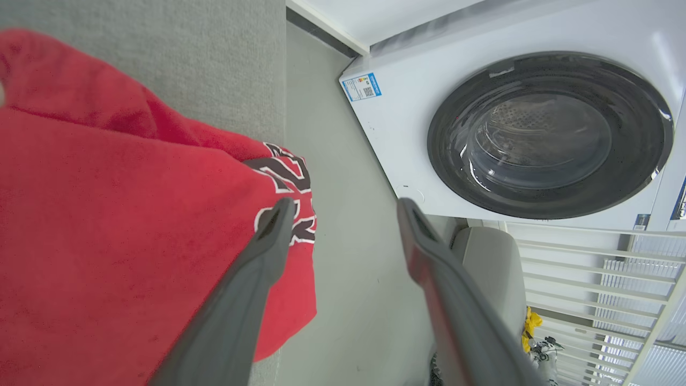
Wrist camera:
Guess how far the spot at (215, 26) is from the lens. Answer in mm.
Its depth is about 171 millimetres.
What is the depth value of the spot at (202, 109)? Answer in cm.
About 16.3 centimetres.
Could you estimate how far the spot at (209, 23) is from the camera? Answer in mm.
167 millimetres from the camera.
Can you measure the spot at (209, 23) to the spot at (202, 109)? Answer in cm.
They're about 5.7 centimetres apart.
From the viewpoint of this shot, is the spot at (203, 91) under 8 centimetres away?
no
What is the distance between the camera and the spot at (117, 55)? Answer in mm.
Maybe 127 millimetres.
